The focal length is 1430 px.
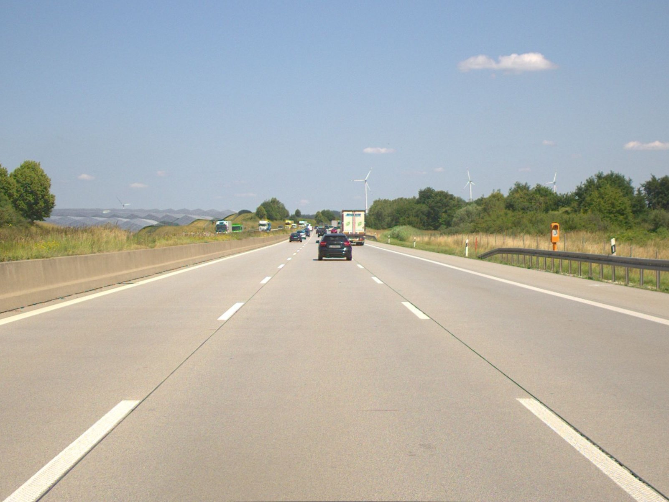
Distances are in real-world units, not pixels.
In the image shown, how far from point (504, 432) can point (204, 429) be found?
2.27m

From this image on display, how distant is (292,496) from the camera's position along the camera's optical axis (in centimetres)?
820

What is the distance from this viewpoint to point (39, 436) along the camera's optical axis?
10.5m

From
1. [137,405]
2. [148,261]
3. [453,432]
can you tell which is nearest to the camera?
[453,432]

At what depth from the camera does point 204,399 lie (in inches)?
501

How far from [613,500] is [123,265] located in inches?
1341

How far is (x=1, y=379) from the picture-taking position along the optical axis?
14347 mm

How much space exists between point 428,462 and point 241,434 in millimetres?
1771

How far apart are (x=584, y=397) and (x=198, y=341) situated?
283 inches

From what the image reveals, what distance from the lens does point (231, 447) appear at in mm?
9910

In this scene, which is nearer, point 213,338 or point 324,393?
point 324,393

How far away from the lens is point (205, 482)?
8.63 m

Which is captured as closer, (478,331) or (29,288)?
(478,331)

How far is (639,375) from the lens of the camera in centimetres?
1507

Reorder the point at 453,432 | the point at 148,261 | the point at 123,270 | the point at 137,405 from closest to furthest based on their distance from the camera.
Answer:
the point at 453,432 < the point at 137,405 < the point at 123,270 < the point at 148,261

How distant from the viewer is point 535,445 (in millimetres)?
10177

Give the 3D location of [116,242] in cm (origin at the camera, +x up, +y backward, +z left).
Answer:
(26, -4131, 628)

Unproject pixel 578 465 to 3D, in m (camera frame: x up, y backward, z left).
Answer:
(-1.38, -9.28, -1.58)

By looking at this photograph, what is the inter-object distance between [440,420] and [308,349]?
6.71 m

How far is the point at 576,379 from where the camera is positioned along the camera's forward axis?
14657 millimetres

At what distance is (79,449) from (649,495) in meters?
3.92

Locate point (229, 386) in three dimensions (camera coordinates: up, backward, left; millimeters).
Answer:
(-1291, -13789, 1008)

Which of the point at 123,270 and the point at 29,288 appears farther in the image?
the point at 123,270
